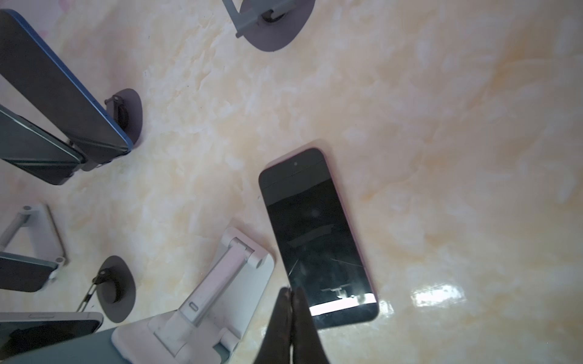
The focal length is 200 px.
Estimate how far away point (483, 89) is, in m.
0.152
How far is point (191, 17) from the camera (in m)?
0.255
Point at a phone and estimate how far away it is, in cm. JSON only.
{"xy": [320, 257], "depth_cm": 18.1}
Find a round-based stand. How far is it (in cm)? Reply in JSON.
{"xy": [274, 33], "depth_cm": 21.2}
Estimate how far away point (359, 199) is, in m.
0.180
